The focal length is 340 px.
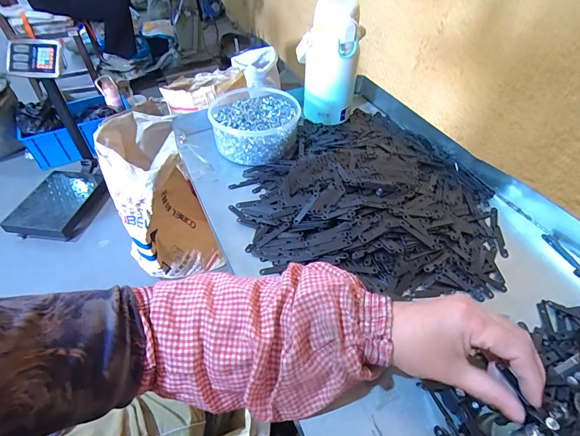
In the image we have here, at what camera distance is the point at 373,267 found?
0.40 meters

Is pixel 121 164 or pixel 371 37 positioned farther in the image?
pixel 371 37

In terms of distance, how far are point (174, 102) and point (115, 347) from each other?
1188mm

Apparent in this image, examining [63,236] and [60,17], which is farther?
[60,17]

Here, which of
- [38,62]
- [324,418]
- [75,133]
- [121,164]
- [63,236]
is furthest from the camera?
[75,133]

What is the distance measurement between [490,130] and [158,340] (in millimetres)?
1428

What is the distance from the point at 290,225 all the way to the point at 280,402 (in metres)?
0.22

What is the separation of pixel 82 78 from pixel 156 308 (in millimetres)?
2329

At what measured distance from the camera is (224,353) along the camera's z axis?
28.5 cm

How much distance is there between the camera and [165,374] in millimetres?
288

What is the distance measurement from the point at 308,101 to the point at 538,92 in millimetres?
934

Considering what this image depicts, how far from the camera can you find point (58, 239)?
4.877ft

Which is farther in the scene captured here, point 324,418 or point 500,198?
point 500,198

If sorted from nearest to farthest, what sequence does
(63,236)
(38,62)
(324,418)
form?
(324,418) → (38,62) → (63,236)

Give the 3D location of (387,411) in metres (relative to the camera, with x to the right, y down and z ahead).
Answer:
(0.087, 0.173, 0.304)

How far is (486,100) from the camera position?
128.0 cm

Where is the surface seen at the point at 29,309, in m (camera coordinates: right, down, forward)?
(-0.183, 0.064, 0.232)

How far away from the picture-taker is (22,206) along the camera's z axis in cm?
150.6

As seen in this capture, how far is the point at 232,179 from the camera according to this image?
528 millimetres

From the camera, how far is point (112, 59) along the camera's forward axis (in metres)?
2.21

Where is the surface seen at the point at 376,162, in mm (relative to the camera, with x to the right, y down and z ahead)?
(129, -83, 507)

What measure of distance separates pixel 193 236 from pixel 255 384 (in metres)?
1.14

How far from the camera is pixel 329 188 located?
46.5 cm
